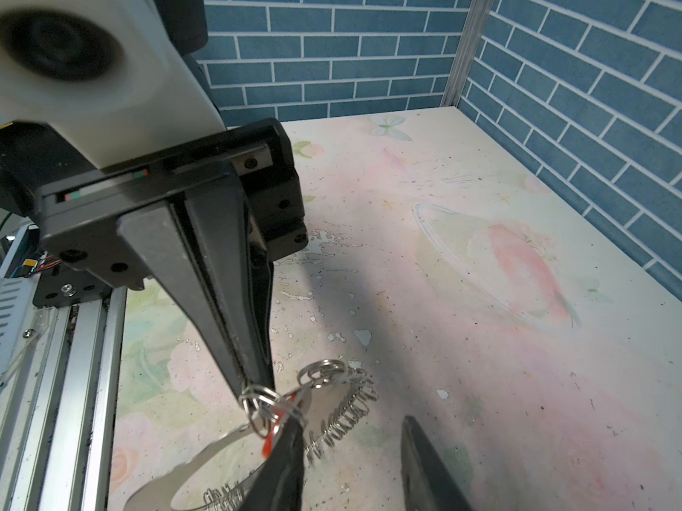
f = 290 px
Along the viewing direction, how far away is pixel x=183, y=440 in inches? 10.1
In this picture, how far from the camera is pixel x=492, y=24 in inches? 25.0
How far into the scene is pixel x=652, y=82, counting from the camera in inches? 16.5
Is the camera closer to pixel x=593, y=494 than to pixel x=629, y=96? Yes
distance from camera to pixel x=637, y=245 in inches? 18.3
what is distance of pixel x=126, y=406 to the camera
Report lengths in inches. 10.6
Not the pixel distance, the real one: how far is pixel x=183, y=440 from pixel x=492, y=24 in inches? 34.2
